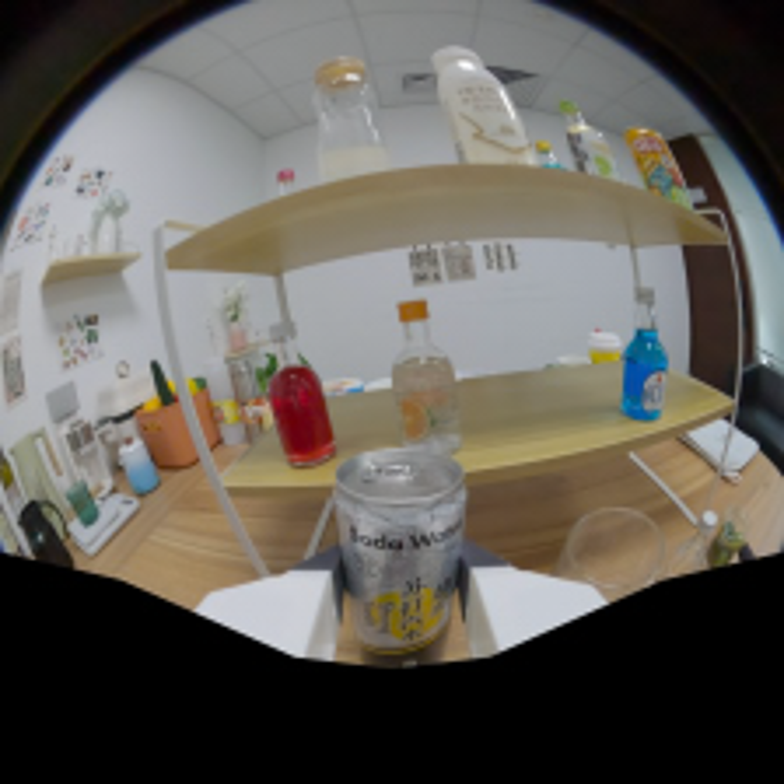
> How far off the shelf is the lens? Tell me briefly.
It's 10.4 centimeters up.
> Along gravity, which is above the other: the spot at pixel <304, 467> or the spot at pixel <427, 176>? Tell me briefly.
It's the spot at pixel <427, 176>.
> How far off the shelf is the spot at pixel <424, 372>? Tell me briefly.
It's 5.9 centimeters up.
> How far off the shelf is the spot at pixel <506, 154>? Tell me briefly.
It's 18.4 centimeters up.
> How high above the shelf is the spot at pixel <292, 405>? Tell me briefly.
It's 4.8 centimeters up.
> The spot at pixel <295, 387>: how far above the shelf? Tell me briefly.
Its height is 5.8 centimeters.
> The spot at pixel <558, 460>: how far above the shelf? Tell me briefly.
Its height is 0.0 centimeters.
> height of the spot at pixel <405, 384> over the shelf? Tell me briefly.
Its height is 5.3 centimeters.
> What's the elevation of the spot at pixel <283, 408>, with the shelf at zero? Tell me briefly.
Its height is 4.7 centimeters.
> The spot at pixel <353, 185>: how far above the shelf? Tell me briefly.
It's 16.6 centimeters up.
